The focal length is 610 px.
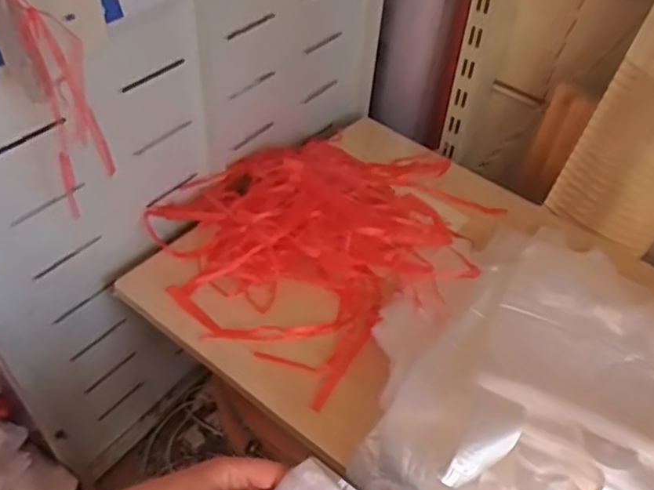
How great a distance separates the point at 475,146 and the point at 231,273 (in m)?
0.541

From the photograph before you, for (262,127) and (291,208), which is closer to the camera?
(291,208)

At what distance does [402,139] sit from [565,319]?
590 mm

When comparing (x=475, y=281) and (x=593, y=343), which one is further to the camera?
(x=475, y=281)

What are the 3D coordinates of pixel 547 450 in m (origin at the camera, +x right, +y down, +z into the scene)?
(0.185, 0.172, 0.491)

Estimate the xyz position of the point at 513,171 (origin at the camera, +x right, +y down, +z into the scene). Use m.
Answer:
(0.296, -0.115, 0.972)

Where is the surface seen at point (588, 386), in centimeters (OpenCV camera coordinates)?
(25.2, 13.7, 56.9)

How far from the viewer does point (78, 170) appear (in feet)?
2.146

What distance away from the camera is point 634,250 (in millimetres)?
819

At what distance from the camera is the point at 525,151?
3.096 feet

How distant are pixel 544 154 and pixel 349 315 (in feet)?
1.383

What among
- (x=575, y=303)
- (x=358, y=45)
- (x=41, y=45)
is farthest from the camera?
(x=358, y=45)

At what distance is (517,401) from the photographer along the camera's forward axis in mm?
521

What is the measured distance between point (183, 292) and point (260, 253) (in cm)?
10.0

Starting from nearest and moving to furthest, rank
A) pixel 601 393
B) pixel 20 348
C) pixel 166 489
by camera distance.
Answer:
pixel 166 489 → pixel 601 393 → pixel 20 348

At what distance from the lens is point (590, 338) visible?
60.7 cm

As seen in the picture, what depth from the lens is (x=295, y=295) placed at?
742 millimetres

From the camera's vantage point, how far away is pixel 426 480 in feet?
1.690

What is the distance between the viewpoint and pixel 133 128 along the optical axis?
0.686m

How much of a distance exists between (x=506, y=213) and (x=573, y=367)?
1.160ft

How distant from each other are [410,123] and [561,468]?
0.748m

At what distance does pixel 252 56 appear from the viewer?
2.601 feet

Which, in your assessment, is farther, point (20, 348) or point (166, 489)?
point (20, 348)
